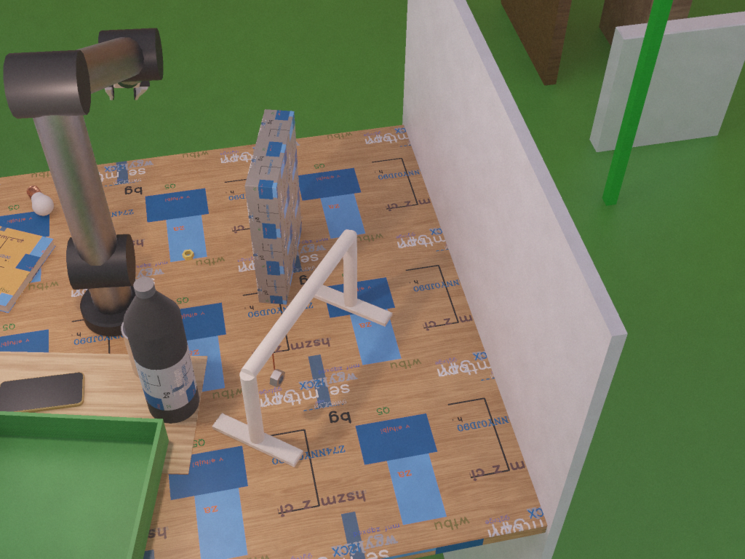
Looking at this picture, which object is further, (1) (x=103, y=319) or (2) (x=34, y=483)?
(1) (x=103, y=319)

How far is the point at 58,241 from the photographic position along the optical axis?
1928 millimetres

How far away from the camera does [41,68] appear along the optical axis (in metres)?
1.369

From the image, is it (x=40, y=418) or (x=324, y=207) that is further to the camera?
(x=324, y=207)

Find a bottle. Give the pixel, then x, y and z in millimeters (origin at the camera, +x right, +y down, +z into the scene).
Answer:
(161, 354), at (-328, 116, 1504)

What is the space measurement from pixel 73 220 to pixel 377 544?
2.338 ft

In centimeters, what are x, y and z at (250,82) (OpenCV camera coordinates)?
(-47.6, -76.8, 378.8)

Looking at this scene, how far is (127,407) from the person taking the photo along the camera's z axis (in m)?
1.669

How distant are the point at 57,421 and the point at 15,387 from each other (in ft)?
0.491

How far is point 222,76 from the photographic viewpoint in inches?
150.13

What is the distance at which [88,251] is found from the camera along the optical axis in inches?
64.29

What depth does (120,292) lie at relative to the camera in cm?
173.3

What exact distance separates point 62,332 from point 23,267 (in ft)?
0.569

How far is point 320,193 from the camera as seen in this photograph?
202.5cm

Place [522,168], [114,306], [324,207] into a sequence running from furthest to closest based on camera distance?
[324,207], [114,306], [522,168]

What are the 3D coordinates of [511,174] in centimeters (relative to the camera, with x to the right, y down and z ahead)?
(20.6, -15.6, 144.5)

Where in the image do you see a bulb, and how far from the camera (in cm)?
(40,201), 194.4 cm

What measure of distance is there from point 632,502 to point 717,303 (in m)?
0.800

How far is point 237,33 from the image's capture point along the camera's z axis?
399.9cm
